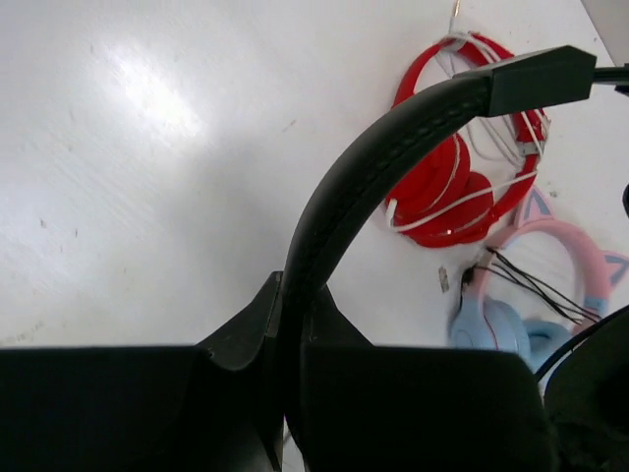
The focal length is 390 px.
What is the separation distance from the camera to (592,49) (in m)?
0.422

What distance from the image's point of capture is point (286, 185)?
368mm

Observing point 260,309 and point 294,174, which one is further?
point 294,174

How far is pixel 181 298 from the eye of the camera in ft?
1.196

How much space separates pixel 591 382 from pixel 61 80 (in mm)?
391

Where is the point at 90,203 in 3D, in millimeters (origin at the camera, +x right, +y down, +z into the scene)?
(-192, -31, 328)

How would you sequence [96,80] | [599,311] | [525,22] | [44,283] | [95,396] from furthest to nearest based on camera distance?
[599,311] → [525,22] → [44,283] → [96,80] → [95,396]

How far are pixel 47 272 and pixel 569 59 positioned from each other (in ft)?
1.262

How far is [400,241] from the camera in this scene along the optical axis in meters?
0.410

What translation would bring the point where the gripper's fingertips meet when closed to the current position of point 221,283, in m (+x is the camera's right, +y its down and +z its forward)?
(-0.083, 0.026, 0.222)

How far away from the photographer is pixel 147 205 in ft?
1.116

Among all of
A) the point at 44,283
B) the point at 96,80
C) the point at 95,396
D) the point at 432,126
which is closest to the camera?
the point at 95,396

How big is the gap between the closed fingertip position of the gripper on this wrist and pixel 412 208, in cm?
21.2

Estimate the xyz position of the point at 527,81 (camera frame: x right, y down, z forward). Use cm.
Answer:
(5.1, -3.8, 9.2)

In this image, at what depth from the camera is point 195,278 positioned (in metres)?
0.364

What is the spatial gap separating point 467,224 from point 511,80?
26.1 cm

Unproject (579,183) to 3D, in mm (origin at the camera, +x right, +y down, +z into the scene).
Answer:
(315, -67, 454)

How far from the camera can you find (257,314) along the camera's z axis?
99 millimetres

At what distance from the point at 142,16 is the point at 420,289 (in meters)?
0.369

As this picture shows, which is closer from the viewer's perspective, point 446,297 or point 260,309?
point 260,309

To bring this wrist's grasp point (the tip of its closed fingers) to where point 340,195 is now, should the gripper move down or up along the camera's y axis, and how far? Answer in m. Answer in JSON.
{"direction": "up", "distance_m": 0.028}

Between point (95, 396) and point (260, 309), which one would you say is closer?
point (95, 396)

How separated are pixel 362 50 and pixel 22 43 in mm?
278

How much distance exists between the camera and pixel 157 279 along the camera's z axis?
35.6cm

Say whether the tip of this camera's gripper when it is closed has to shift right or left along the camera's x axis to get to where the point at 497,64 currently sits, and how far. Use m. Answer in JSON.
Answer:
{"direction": "right", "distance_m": 0.051}

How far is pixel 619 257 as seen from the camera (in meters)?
0.449

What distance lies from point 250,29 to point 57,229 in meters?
0.238
